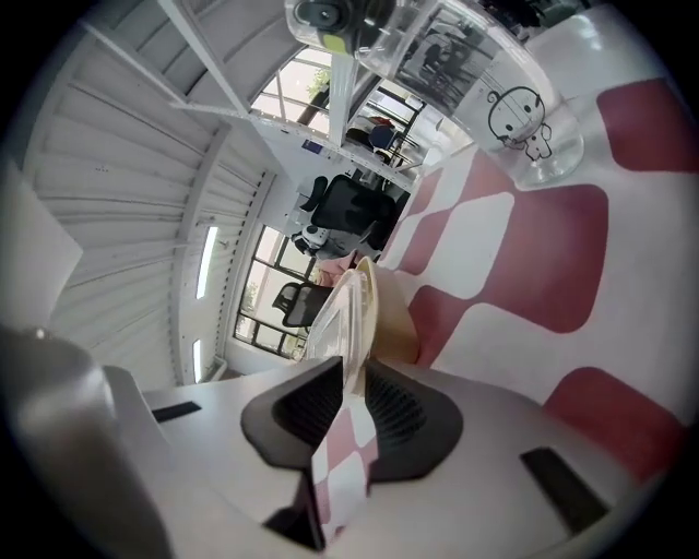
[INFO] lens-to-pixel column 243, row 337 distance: 13.0 feet.
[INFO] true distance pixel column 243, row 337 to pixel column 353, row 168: 16.8 feet.
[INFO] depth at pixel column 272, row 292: 12.6 feet.
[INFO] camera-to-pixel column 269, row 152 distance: 7.5 feet.
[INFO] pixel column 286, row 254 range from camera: 12.2 feet.
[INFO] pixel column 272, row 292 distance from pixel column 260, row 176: 8.7 feet.
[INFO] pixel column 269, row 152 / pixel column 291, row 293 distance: 8.8 feet.
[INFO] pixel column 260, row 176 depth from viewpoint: 9.3 feet.
